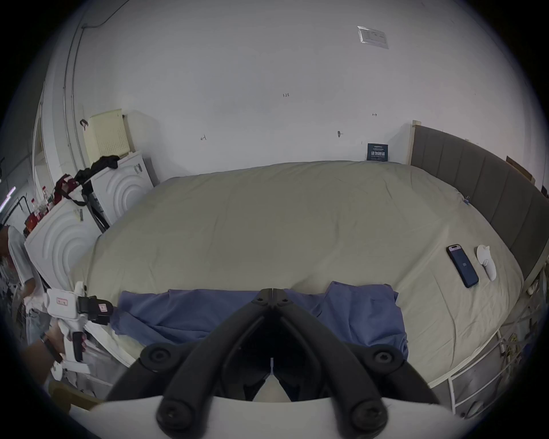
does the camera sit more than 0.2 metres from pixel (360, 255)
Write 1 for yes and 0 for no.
1
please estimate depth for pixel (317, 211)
52.0 centimetres
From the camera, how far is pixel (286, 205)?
57.5 centimetres
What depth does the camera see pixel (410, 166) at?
82.9 centimetres
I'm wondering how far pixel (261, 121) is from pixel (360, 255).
100.6 centimetres
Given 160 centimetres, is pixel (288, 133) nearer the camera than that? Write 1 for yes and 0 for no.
1
